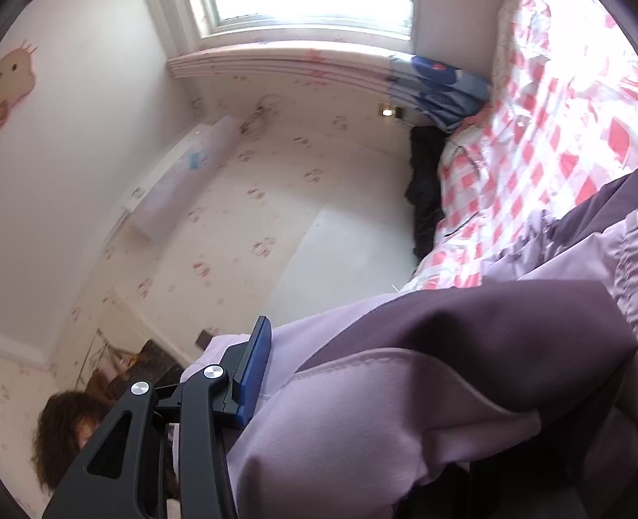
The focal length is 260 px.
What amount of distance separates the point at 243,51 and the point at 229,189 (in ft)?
2.916

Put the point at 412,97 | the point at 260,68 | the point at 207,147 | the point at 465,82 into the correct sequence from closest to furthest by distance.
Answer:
the point at 465,82
the point at 412,97
the point at 260,68
the point at 207,147

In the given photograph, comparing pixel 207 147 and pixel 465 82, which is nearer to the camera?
pixel 465 82

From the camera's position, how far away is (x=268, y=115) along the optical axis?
1.675 meters

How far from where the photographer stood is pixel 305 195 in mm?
1415

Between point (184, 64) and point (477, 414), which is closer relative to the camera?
point (477, 414)

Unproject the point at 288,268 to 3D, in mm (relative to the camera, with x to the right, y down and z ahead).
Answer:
(-147, 42, 1214)

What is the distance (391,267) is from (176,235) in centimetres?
122.7

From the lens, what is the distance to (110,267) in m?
1.329

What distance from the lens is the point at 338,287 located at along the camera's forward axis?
115.1cm

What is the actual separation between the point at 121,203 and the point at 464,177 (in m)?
2.105

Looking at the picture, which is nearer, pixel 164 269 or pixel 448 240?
pixel 448 240

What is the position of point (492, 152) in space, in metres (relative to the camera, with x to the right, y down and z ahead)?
(0.587, -0.361, 0.667)

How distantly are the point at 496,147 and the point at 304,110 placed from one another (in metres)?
1.273

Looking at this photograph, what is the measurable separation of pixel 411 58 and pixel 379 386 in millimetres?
1246

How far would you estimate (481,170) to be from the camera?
28.91 inches

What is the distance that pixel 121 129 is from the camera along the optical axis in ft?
4.031

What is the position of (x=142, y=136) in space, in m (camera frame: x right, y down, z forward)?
(-1.303, -0.922, 1.410)

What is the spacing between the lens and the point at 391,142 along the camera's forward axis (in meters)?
1.446

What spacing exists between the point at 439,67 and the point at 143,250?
6.228ft

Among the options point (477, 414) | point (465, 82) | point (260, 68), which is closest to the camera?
point (477, 414)

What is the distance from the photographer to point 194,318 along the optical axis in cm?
113.9

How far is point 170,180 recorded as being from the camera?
129.0 cm
